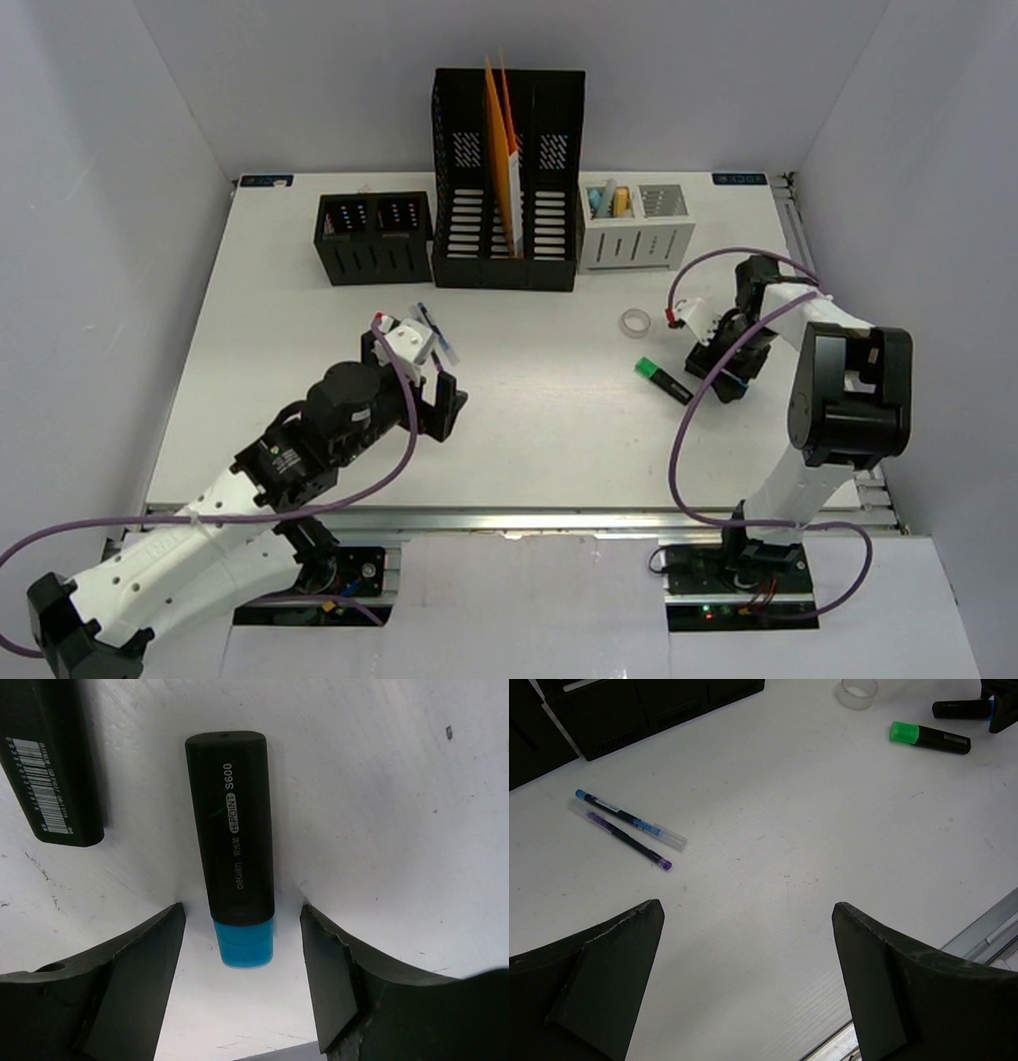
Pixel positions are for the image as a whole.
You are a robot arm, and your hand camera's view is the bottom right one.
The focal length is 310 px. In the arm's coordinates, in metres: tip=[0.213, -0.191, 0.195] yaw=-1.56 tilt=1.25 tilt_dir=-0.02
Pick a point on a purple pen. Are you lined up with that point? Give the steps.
Purple pen: at (628, 837)
Spot straight below the gripper: (737, 951)
Gap right in the picture ≈ -0.124 m
Gap up in the picture ≈ 0.118 m
Picture right, in the arm's axes = (cos(yaw), sin(yaw)) = (cos(-1.56), sin(-1.56)) = (0.011, -1.000)
Picture up, in the arm's axes = (-sin(yaw), cos(yaw)) = (1.000, 0.011)
Move = gap right · picture right + gap up · picture up = -0.124 · (0.011, -1.000) + 0.118 · (1.000, 0.011) = (0.117, 0.125) m
Goal = tip + move = (0.213, -0.191) + (0.117, 0.125) = (0.330, -0.066) m
Distance to move = √(0.117² + 0.125²) = 0.171 m
Lined up (within 0.02 m)? 0.171 ≥ 0.02, so no
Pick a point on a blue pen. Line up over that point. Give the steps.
Blue pen: at (633, 819)
Spot straight below the gripper: (737, 951)
Gap right in the picture ≈ -0.122 m
Gap up in the picture ≈ 0.139 m
Picture right, in the arm's axes = (cos(yaw), sin(yaw)) = (cos(-1.56), sin(-1.56)) = (0.011, -1.000)
Picture up, in the arm's axes = (-sin(yaw), cos(yaw)) = (1.000, 0.011)
Move = gap right · picture right + gap up · picture up = -0.122 · (0.011, -1.000) + 0.139 · (1.000, 0.011) = (0.138, 0.124) m
Goal = tip + move = (0.213, -0.191) + (0.138, 0.124) = (0.351, -0.067) m
Distance to move = √(0.138² + 0.124²) = 0.186 m
Already lined up (within 0.02 m)? 0.186 ≥ 0.02, so no
